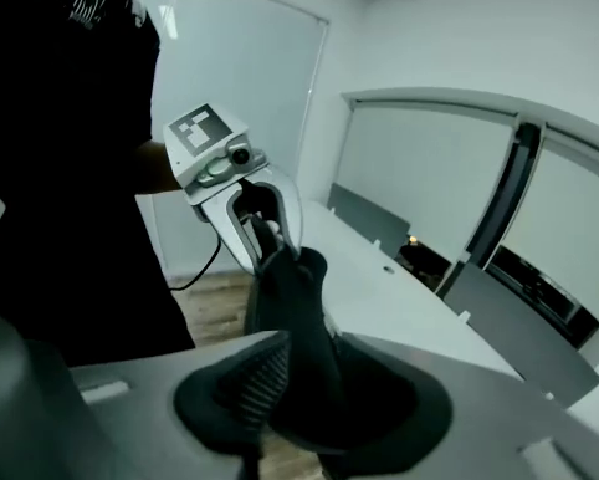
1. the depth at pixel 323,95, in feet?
4.4
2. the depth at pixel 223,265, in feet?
5.7
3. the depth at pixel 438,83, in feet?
2.2
